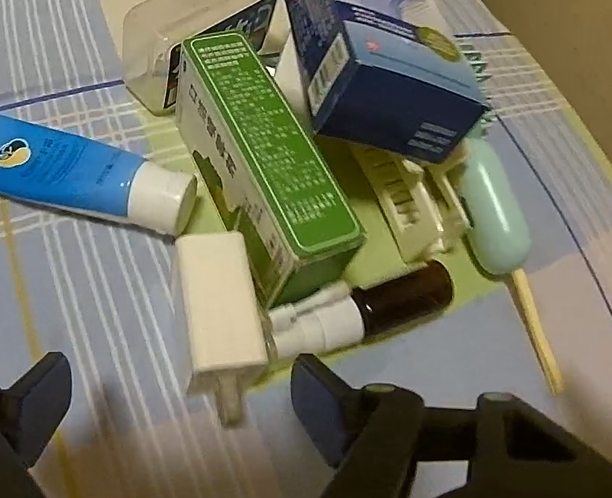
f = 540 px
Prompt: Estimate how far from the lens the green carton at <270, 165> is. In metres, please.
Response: 0.197 m

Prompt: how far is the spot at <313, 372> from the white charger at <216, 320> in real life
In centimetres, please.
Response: 6.1 cm

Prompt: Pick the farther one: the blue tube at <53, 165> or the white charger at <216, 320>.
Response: The blue tube

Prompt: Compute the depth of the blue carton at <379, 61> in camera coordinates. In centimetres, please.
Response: 18.4 cm

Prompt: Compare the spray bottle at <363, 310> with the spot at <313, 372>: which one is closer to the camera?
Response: The spot at <313, 372>

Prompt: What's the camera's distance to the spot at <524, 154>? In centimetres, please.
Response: 33.0 cm

